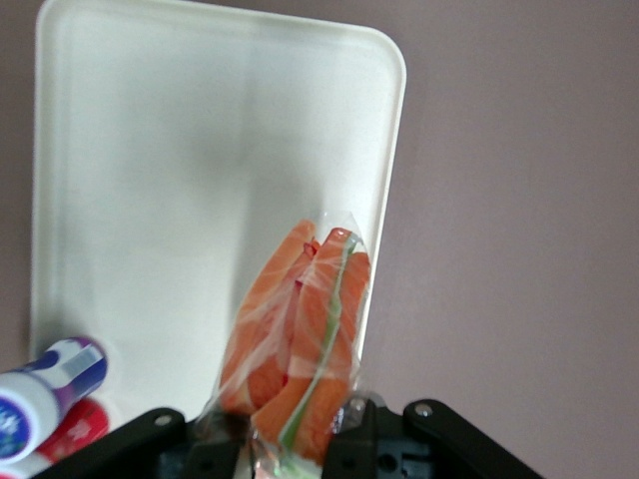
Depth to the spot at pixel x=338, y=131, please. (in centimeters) ~29.2cm
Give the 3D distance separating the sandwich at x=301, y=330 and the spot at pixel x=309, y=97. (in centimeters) ~21.3cm
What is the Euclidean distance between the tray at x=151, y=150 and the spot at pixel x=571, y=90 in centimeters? ~32.3cm
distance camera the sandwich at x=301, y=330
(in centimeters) ~12.4cm
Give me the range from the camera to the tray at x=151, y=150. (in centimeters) ~29.4cm
